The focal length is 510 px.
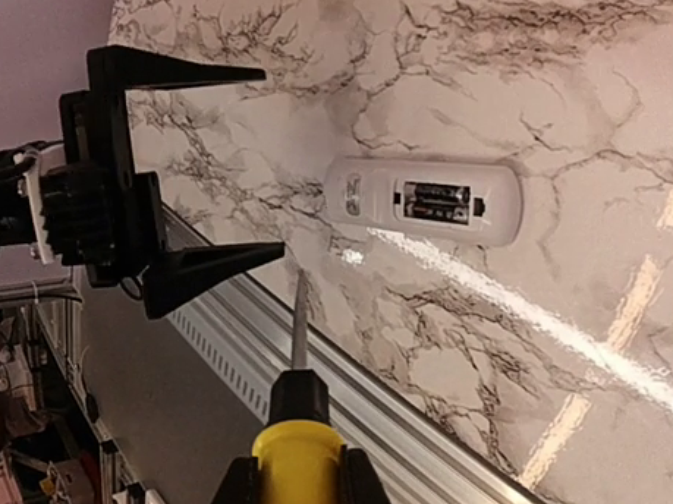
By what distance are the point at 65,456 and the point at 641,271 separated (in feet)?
9.456

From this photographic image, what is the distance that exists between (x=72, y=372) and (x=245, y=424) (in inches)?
26.00

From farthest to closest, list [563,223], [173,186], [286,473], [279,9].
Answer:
[173,186]
[279,9]
[563,223]
[286,473]

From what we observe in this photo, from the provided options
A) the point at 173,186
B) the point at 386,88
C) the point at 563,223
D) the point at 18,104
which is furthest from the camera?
the point at 18,104

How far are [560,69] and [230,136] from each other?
304 mm

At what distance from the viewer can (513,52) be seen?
0.261 meters

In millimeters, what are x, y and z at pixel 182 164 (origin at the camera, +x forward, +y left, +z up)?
(519, 165, 93)

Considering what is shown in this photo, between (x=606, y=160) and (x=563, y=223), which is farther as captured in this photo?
(x=563, y=223)

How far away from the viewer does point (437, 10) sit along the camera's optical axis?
0.290 meters

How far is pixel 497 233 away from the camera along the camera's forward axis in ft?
0.893

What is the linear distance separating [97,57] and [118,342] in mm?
597

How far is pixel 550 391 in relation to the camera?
0.272 metres

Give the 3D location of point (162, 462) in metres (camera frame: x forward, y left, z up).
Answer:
(0.665, 0.247, -0.311)

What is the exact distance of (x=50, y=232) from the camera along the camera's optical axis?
21.8cm

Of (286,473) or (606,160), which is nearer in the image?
(286,473)

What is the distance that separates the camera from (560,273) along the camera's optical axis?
26.2cm

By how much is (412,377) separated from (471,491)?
0.302ft

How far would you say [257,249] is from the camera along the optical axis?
0.264 m

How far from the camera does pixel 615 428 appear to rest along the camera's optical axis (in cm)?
24.5

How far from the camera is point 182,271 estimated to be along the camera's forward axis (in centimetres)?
24.5

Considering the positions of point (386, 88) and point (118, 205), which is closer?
point (118, 205)

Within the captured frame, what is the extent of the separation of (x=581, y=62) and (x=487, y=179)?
83mm

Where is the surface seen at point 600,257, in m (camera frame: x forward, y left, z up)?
(0.245, -0.141, -0.004)
